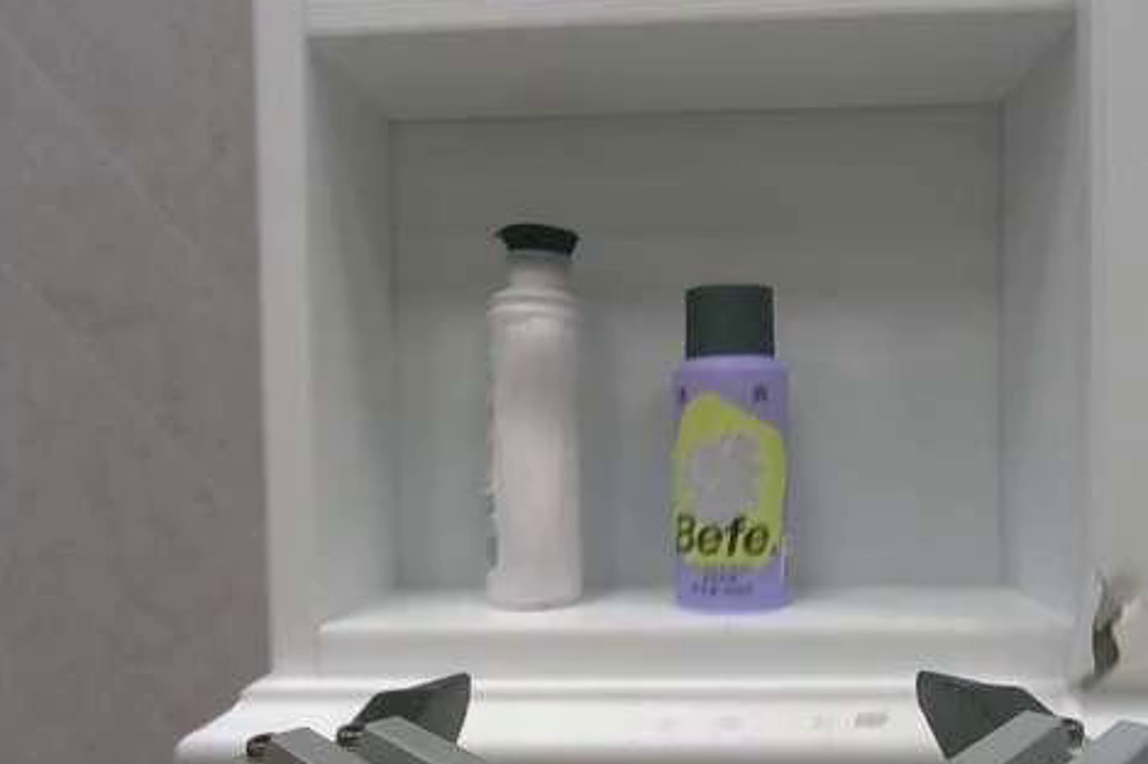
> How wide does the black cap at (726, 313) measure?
0.032 meters
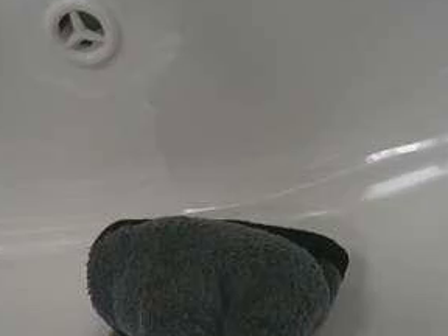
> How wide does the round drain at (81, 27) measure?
0.028 meters
